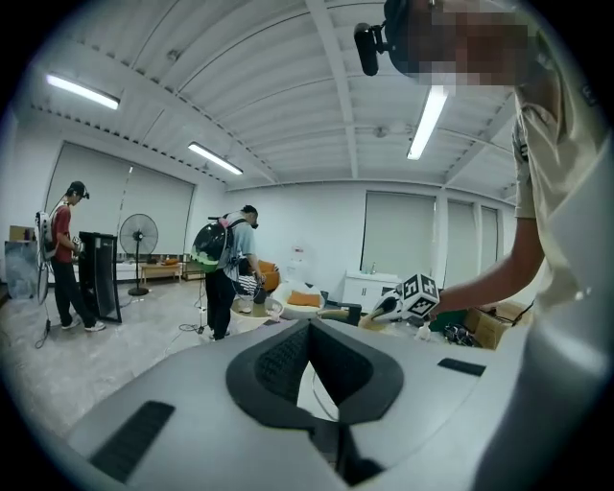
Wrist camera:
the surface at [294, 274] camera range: 115.5 in
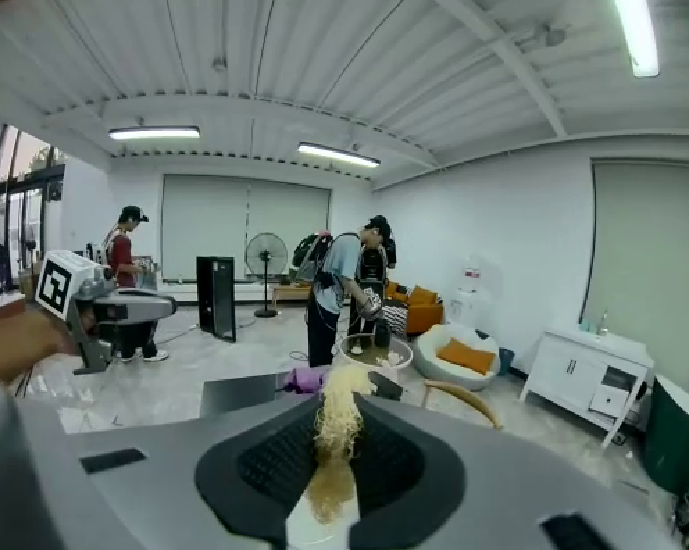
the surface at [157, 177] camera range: 121.3 in
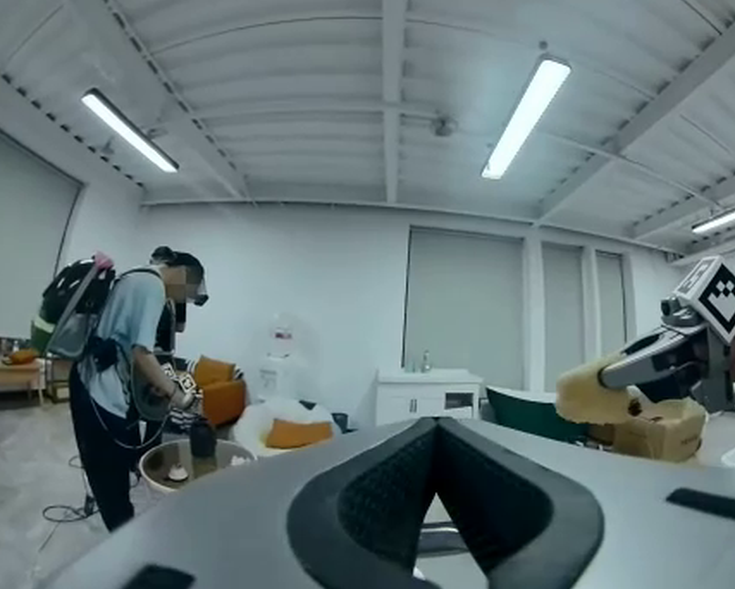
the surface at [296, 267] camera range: 125.4 in
